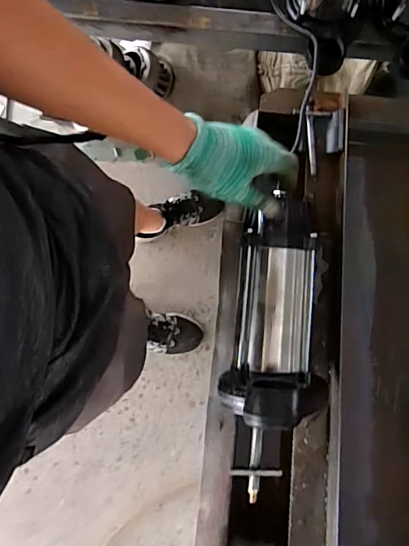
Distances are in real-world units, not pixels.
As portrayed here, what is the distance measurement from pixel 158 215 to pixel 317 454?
2.702 feet

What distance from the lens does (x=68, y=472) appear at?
138.5 cm

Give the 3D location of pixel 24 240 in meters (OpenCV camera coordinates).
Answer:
(-0.123, -0.032, 0.353)

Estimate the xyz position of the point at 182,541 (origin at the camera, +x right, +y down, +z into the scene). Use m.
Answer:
(-0.021, 0.667, 1.384)

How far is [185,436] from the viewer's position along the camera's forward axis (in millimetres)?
1368

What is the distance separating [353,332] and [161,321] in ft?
2.331

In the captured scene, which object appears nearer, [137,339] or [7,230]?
[7,230]

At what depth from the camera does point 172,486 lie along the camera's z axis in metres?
1.374

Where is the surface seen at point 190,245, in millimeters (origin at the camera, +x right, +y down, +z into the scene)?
(-22, -103, 1373)

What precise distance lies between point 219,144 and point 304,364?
0.837ft

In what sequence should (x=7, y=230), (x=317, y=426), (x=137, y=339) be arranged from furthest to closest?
(x=137, y=339), (x=317, y=426), (x=7, y=230)

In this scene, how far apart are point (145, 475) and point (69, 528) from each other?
215mm

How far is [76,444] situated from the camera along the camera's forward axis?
1382 mm

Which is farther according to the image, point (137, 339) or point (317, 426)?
point (137, 339)

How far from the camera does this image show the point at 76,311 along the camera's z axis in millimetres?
424

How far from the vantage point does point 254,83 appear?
4.216 feet

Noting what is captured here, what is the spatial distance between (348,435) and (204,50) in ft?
3.585

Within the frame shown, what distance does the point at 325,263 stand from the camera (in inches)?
22.60

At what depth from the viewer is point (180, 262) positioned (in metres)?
1.379

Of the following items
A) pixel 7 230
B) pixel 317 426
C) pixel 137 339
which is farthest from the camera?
pixel 137 339

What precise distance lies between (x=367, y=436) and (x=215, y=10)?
66.2 cm

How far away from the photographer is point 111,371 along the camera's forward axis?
0.733m
